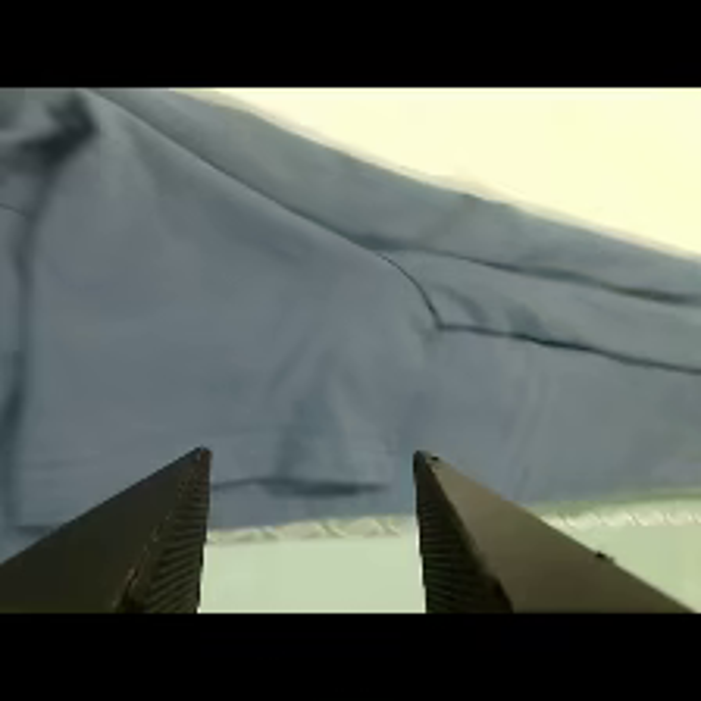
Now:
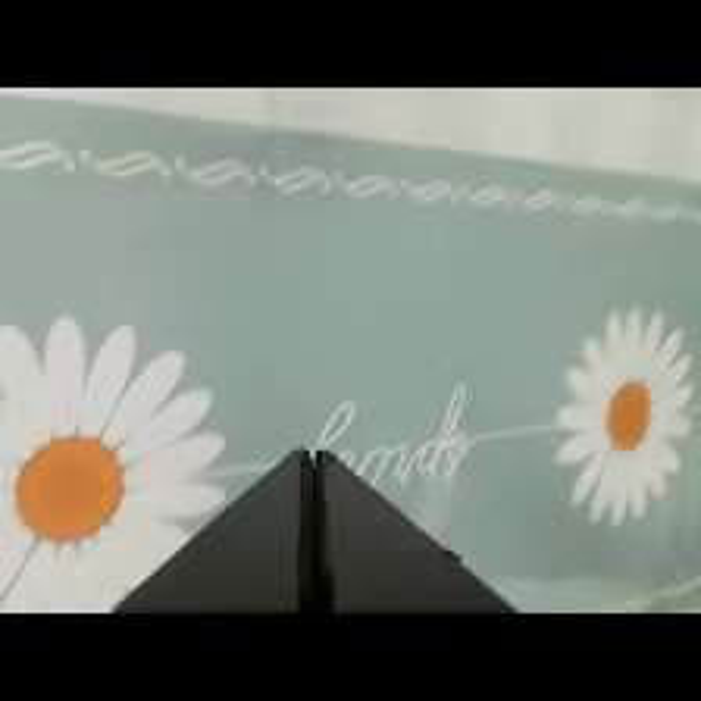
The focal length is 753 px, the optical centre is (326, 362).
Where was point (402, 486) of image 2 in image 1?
out of view
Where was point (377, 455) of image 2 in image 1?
out of view
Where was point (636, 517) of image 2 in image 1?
out of view
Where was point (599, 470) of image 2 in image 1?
out of view
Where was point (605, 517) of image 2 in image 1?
out of view
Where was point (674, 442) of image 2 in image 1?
out of view
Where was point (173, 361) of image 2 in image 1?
out of view
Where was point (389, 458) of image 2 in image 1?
out of view
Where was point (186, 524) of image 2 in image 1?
out of view
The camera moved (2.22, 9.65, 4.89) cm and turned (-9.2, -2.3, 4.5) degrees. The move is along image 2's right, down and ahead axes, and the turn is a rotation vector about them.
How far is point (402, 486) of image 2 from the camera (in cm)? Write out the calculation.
Same point in image 1: out of view, so can't triangulate
Depth ≈ 35.1 cm
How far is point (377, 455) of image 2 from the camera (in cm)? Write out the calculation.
Same point in image 1: out of view, so can't triangulate
Depth ≈ 34.2 cm
